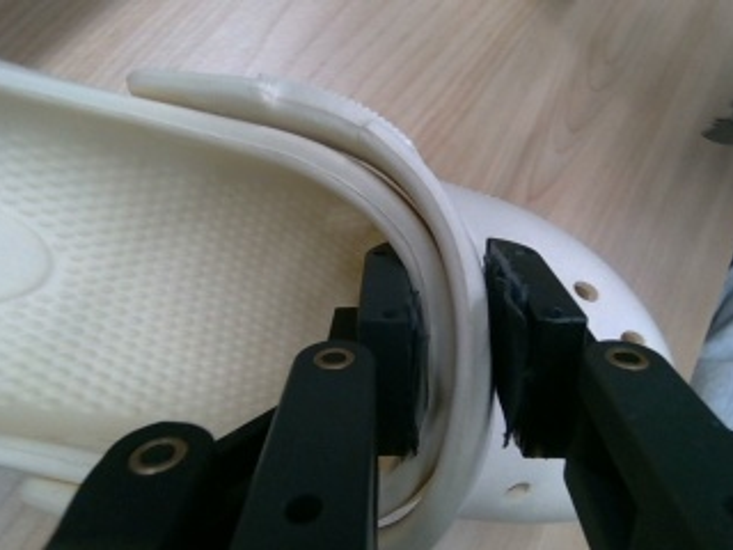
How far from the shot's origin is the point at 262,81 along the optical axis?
92 mm

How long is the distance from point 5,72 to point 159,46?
0.09 meters

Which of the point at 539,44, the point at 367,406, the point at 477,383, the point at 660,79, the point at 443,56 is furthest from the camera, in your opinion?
the point at 660,79

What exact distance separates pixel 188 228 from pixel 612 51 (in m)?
0.24

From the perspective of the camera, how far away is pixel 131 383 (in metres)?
0.12

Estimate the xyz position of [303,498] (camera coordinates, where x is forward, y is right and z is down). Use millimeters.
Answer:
(51, -6, 23)

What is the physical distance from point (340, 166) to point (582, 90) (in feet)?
0.66

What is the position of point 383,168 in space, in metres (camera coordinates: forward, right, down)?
(0.092, 0.003, -0.020)

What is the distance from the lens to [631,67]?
256 millimetres

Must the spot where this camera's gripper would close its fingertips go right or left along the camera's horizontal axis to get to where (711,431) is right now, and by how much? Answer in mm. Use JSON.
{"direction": "right", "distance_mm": 24}

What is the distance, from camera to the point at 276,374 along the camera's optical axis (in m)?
0.14

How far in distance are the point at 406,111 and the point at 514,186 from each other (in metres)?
0.06

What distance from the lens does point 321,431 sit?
60 millimetres

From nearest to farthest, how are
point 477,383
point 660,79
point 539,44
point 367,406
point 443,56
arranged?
point 367,406
point 477,383
point 443,56
point 539,44
point 660,79

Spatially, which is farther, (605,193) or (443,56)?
(605,193)

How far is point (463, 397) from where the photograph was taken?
0.09m

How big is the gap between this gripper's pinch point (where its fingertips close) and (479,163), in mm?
117

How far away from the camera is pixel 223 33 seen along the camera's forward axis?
0.590 feet

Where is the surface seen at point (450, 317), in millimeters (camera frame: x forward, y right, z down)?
(91, 16, 8)

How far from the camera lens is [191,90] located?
9.4 centimetres

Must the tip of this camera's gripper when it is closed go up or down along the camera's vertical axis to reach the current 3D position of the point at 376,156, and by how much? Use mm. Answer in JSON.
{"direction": "up", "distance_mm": 24}

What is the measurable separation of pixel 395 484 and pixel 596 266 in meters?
0.09

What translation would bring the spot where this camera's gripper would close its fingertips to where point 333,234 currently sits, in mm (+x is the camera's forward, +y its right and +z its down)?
(21, -26, -13)

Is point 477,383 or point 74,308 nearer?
point 477,383

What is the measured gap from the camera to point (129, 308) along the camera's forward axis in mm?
127

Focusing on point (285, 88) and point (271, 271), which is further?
point (271, 271)
